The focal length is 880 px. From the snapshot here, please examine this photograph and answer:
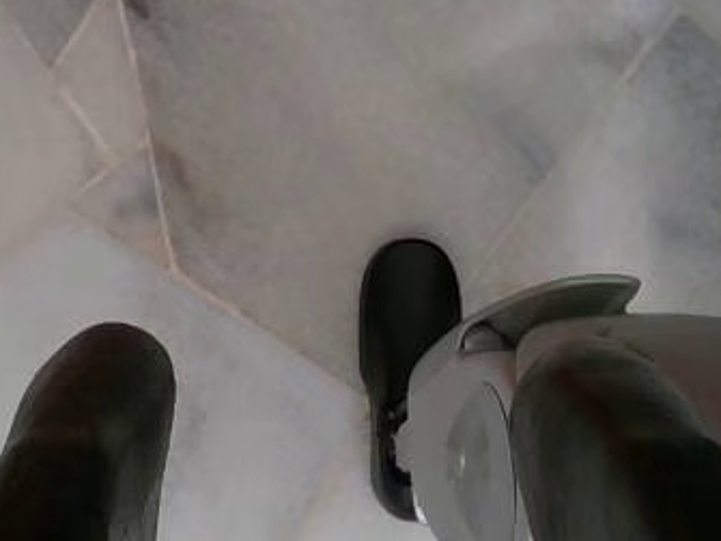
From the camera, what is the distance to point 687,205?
64.3 cm

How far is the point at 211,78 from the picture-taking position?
62.3cm

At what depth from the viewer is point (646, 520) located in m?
0.072

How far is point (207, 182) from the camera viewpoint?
62.6 cm

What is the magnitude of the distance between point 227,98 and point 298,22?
0.072m

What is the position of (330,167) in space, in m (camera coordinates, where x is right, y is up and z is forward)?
(-0.023, 0.072, 0.630)

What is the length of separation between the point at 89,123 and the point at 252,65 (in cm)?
12.4

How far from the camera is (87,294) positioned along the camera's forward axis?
0.624m

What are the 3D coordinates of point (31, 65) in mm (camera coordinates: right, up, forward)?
(-235, 145, 616)

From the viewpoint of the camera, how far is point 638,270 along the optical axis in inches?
25.31

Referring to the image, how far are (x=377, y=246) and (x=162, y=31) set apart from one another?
8.43 inches

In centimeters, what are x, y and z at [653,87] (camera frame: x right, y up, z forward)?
(20.1, 12.5, 63.9)

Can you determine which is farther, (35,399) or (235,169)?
(235,169)

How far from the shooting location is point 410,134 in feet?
2.073

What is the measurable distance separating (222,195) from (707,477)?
22.53 inches

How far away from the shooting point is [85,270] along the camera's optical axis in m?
0.623

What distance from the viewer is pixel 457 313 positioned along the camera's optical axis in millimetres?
629

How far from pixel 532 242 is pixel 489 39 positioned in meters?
0.144

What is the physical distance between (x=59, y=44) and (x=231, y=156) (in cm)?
14.5

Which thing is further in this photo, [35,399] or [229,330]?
[229,330]

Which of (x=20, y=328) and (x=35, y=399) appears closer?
(x=35, y=399)
